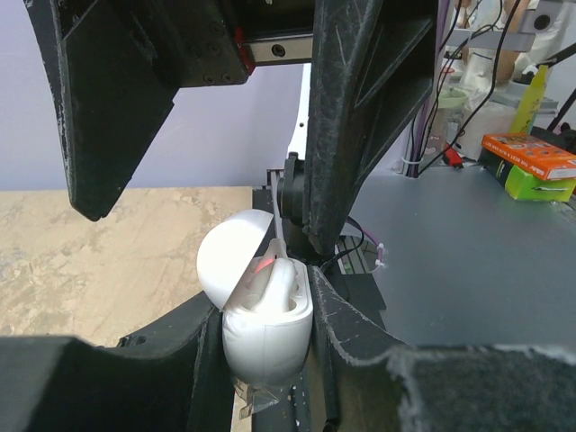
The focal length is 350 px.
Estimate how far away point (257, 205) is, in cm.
64.2
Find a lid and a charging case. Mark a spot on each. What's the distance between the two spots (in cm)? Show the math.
Lid: pixel (227, 251), depth ~ 9.4 cm
Charging case: pixel (261, 292), depth ~ 9.5 cm
Difference across the image ~ 1.4 cm
Depth difference = 9.5 - 9.4 = 0.1 cm
Straight-line distance = sqrt(difference across the image**2 + depth difference**2) = sqrt(1.4**2 + 0.1**2) = 1.4 cm
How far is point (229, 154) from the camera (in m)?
0.714
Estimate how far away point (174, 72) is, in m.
0.161
